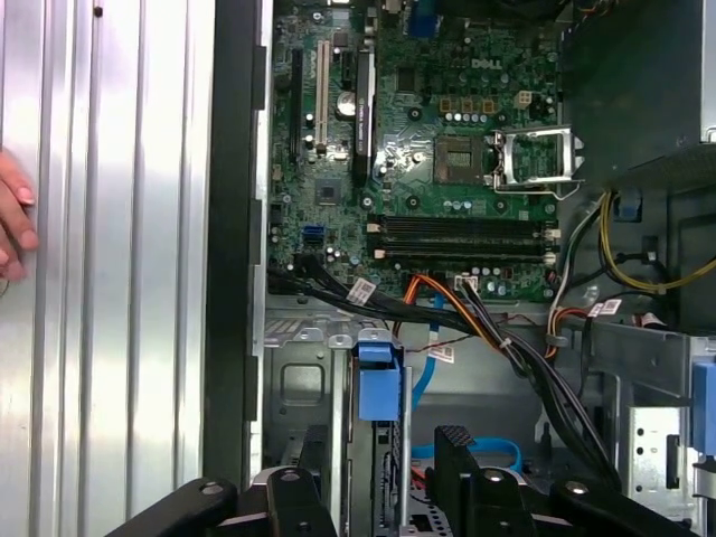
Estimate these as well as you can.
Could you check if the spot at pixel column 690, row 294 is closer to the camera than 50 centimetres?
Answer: yes
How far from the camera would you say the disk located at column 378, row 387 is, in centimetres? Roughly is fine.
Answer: roughly 23 centimetres
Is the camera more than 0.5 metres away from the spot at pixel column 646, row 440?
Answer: no
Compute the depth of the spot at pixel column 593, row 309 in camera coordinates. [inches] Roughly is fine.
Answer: roughly 13 inches
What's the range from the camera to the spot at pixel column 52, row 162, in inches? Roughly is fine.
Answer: roughly 15 inches
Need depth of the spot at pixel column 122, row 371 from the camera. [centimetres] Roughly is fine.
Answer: roughly 38 centimetres
